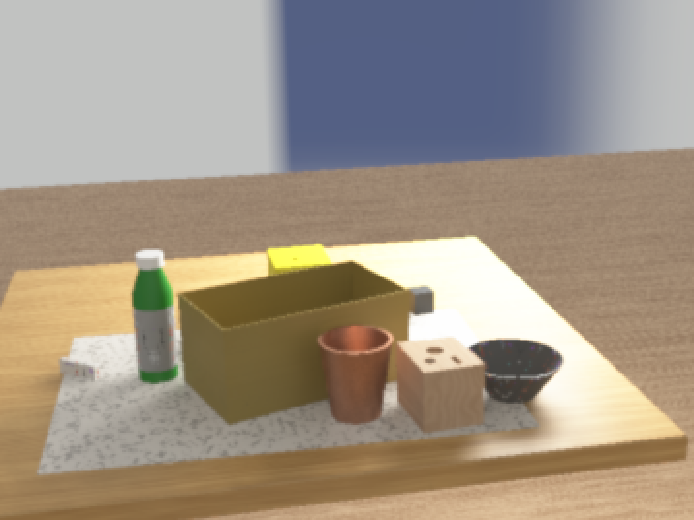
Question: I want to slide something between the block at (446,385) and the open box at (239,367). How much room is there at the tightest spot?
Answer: 4.2 centimeters

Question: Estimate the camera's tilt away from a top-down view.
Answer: 72°

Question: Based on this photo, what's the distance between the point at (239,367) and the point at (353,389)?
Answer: 12.0 centimeters

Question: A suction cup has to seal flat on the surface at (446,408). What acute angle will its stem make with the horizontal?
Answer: 0°

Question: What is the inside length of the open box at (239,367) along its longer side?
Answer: 22.2 centimeters

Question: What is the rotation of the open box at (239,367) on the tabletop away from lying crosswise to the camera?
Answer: 29°

